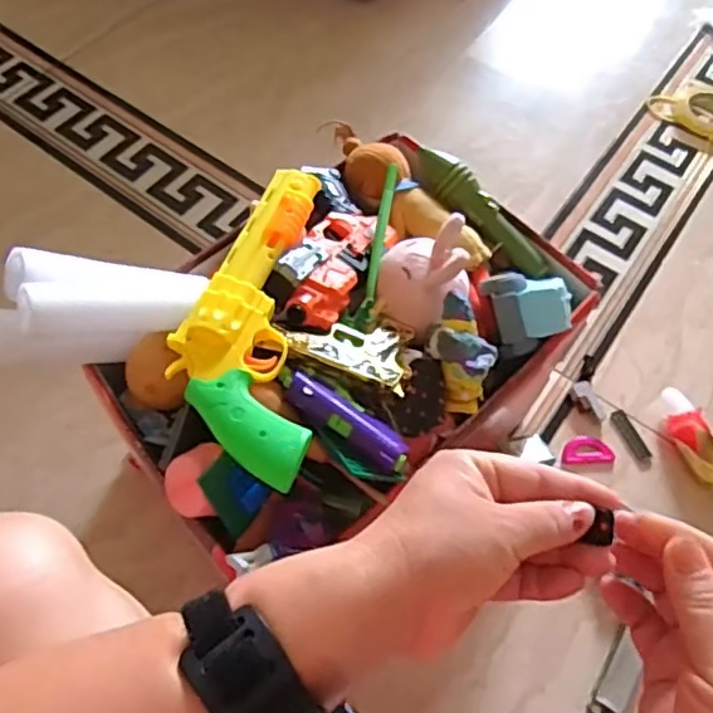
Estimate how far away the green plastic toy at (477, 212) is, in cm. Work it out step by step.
Edges: (418, 147), (543, 278)
Actual size ≈ 17.0 cm
Apparent size = √((543 − 418)² + (278 − 147)²) = 181 px
Focal length ≈ 710 px
Depth = focal length × actual size ÷ apparent size = 710 × 17.0 ÷ 181 = 66.7 cm
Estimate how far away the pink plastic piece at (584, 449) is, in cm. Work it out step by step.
Edges: (560, 456), (614, 454)
Actual size ≈ 6.3 cm
Apparent size = √((614 − 560)² + (456 − 454)²) = 54 px
Depth = focal length × actual size ÷ apparent size = 710 × 6.3 ÷ 54 = 82.8 cm
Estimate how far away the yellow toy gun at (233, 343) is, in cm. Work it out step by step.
Edges: (285, 169), (277, 493)
Actual size ≈ 24.5 cm
Apparent size = √((285 − 277)² + (493 − 169)²) = 324 px
Depth = focal length × actual size ÷ apparent size = 710 × 24.5 ÷ 324 = 53.7 cm
